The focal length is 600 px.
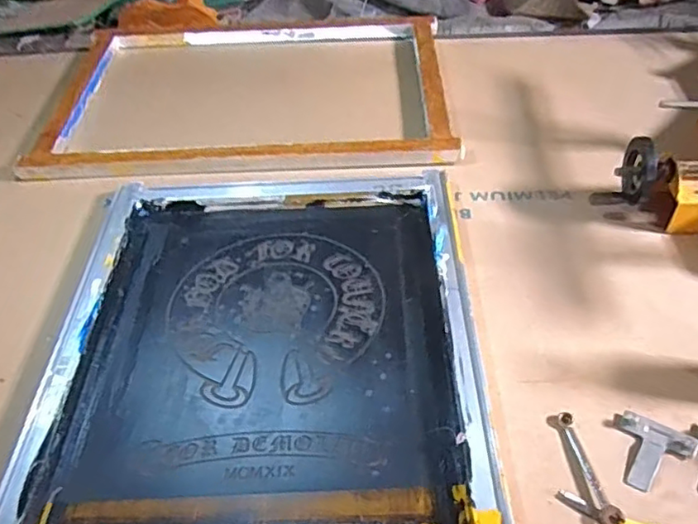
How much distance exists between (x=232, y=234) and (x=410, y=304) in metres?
0.324

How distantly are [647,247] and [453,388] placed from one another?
0.416 metres

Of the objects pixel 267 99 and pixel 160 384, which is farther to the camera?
pixel 267 99

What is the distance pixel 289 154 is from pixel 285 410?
0.537 meters

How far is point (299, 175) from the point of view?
1.063 metres

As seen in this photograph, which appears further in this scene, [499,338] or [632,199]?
[632,199]

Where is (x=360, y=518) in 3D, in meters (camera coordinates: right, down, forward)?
(0.012, 0.270, 0.596)

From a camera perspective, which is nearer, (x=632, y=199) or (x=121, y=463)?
(x=121, y=463)

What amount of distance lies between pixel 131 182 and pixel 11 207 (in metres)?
0.225

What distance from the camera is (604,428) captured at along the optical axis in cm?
66.0

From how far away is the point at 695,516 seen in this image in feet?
1.867

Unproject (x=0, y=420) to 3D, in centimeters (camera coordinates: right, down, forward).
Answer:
(-42.0, 19.4, 72.4)

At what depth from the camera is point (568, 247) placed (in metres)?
0.902

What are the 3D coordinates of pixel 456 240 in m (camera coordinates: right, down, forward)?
(0.160, -0.027, 0.889)

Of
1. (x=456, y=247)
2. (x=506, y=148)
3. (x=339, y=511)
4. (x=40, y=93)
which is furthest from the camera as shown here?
(x=40, y=93)

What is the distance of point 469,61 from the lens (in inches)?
53.00

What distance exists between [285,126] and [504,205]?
589 millimetres

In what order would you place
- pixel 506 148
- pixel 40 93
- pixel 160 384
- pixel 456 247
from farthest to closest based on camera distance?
1. pixel 40 93
2. pixel 506 148
3. pixel 456 247
4. pixel 160 384

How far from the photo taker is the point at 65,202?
1.060 metres

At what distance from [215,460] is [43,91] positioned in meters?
1.032

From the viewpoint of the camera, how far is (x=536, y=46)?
1.423m

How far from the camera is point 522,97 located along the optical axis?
1255mm

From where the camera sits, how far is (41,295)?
0.912 metres
